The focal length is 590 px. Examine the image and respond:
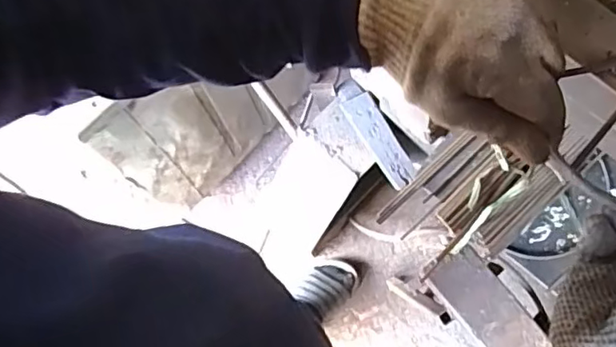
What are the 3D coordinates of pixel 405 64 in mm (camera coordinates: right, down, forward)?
(55, -61, 325)

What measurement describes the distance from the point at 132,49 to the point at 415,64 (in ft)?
0.497

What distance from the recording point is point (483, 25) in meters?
0.293

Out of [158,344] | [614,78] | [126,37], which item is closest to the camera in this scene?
[158,344]

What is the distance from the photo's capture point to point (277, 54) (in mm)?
338

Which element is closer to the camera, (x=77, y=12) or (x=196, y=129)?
(x=77, y=12)

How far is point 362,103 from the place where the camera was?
3.711 feet

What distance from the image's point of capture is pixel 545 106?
30.5 centimetres

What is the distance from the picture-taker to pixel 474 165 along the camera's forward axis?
93.2cm

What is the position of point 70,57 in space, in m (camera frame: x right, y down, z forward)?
(-0.120, -0.061, 0.317)

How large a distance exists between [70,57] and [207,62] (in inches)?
2.68

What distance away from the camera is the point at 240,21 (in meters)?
0.323

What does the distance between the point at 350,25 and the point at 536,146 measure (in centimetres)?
12.5

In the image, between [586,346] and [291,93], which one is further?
[291,93]

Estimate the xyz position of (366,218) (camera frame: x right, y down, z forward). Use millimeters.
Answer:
(133, 99, 1312)

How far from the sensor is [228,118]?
1215mm

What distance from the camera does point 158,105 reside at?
1.011 metres

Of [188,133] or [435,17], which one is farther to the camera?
[188,133]

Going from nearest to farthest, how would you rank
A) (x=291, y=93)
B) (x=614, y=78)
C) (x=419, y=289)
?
1. (x=614, y=78)
2. (x=419, y=289)
3. (x=291, y=93)

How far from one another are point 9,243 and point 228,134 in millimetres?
992

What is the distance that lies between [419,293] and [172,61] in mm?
863

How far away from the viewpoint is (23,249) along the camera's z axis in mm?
271

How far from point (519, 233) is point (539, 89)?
0.634 m
